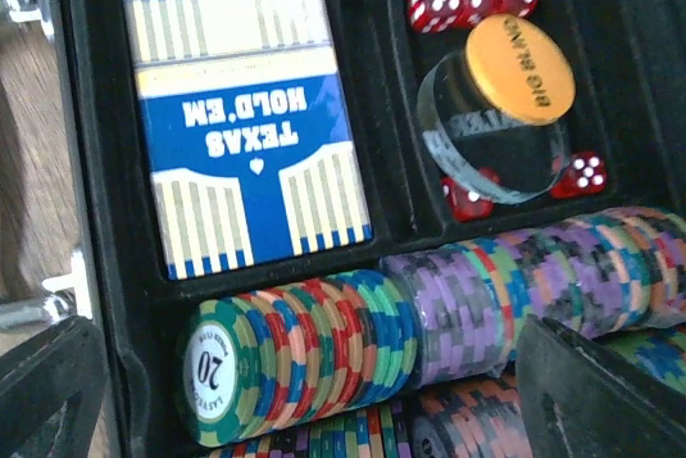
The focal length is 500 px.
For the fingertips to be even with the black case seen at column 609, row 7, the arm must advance 130 mm.
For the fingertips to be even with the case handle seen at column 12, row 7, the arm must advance 85 mm.
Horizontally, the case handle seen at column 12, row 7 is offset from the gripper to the left.
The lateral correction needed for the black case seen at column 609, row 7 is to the right.
